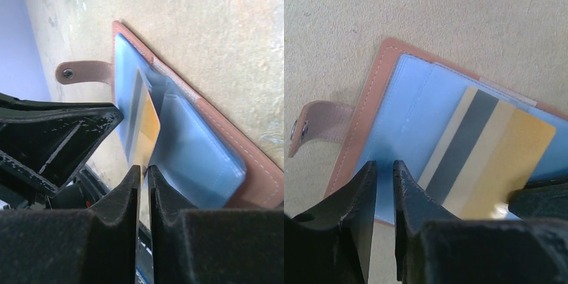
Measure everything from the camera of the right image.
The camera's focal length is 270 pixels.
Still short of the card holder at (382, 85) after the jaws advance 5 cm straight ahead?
No.
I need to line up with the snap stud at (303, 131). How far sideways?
4.4 cm to the left.
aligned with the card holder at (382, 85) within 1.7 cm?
No.
